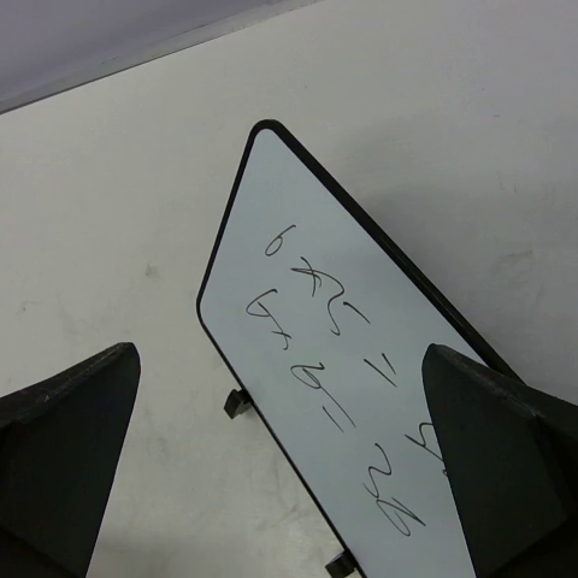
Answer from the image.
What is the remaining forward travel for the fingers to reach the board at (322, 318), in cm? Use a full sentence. For the fingertips to be even with the board at (322, 318), the arm must advance 9.7 cm.
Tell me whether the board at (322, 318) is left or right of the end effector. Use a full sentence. Relative to the gripper, the board at (322, 318) is on the right.
